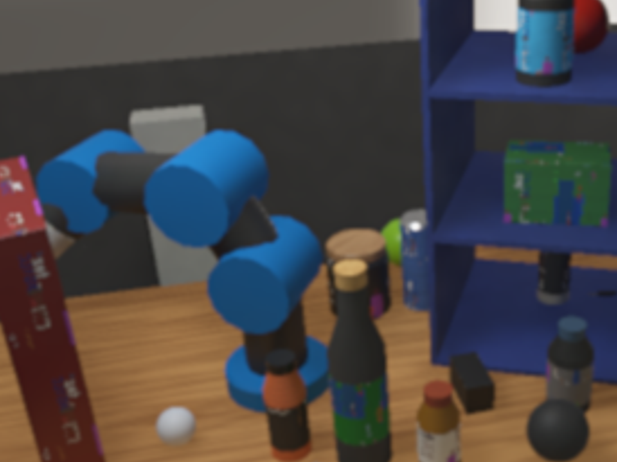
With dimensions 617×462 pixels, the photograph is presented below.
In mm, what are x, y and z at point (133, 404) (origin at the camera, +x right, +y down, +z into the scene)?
(-204, 205, 1069)

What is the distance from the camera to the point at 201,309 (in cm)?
125.4

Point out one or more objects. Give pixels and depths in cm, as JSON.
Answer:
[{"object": "can", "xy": [415, 260], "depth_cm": 115.1}, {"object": "bottle", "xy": [440, 431], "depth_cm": 86.2}, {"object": "box", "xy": [557, 183], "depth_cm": 97.1}]

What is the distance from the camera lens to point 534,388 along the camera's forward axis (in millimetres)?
1010

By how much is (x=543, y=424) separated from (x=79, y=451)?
0.474m

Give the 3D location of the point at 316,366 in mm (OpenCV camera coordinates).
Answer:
(9, 159, 1039)

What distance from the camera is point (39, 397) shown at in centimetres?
89.2

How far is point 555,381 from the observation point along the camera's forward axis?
94.5cm

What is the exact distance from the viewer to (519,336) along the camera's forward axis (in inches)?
43.22

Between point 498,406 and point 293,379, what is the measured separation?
250 mm

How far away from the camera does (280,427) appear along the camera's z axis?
0.922 m

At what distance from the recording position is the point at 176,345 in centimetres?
117.6

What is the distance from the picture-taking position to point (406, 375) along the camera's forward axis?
1.062 metres
